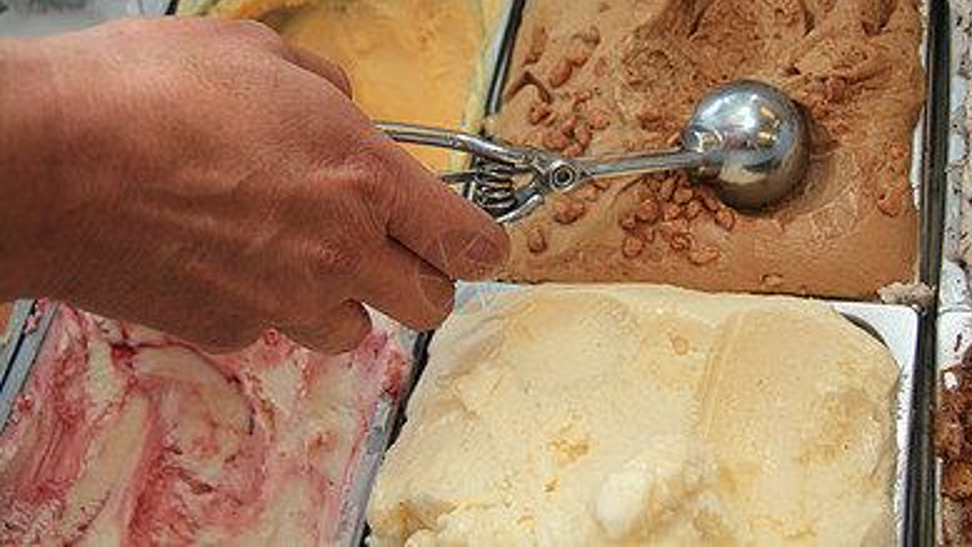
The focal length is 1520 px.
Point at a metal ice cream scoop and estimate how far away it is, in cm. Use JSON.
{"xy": [710, 151], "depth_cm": 55.5}
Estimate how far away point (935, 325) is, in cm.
53.0
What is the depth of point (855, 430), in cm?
50.5
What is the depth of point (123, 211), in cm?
42.8
